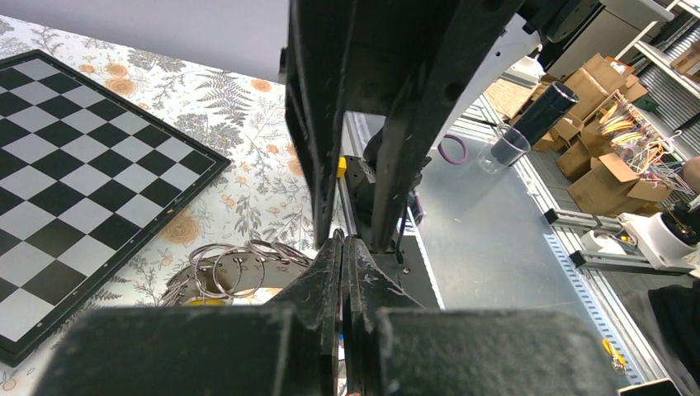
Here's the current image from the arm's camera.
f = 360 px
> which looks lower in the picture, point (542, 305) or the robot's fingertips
Point (542, 305)
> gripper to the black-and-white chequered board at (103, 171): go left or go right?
Left
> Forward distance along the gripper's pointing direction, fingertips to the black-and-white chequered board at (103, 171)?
8.7 in
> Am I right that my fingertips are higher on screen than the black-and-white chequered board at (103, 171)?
No
